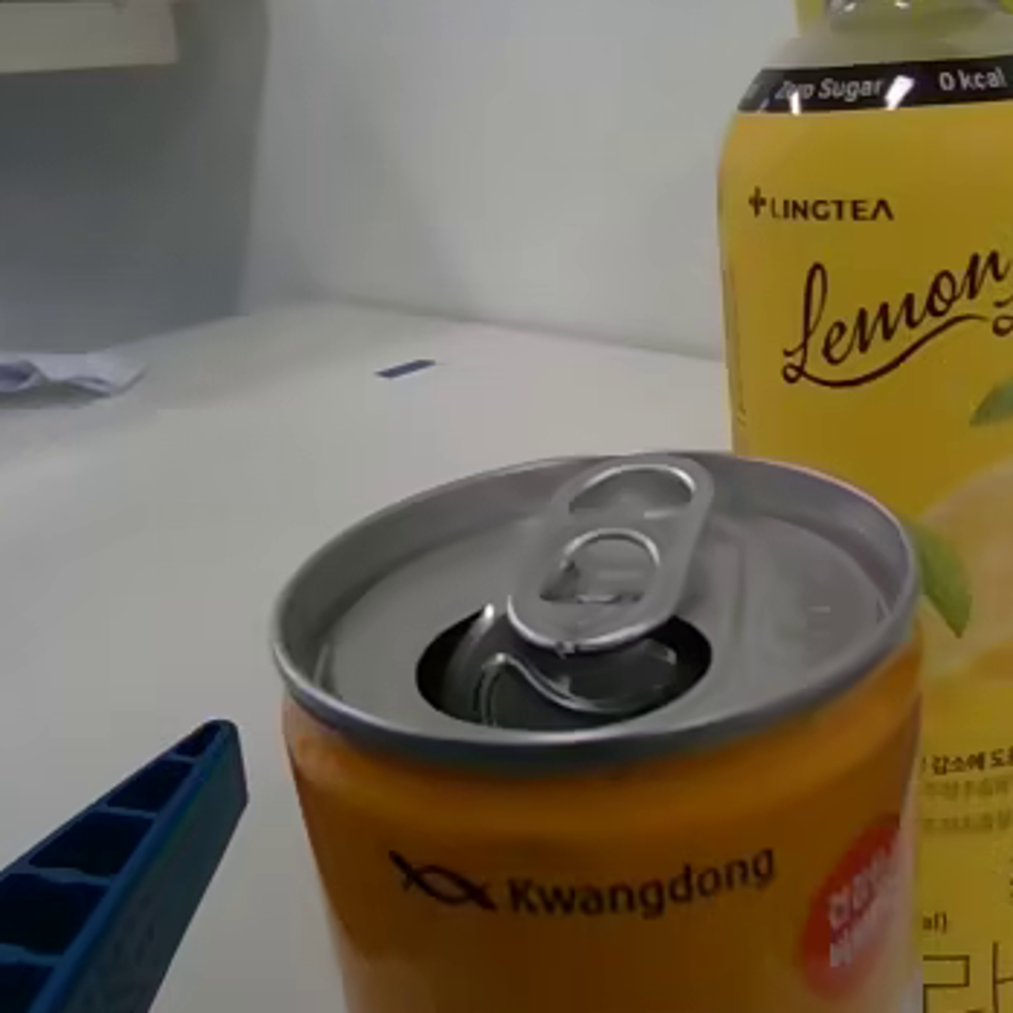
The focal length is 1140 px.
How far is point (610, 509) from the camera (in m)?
0.105
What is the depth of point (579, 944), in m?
0.073
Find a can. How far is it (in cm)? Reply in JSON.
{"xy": [625, 904], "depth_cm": 7.2}
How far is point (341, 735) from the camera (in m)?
0.076
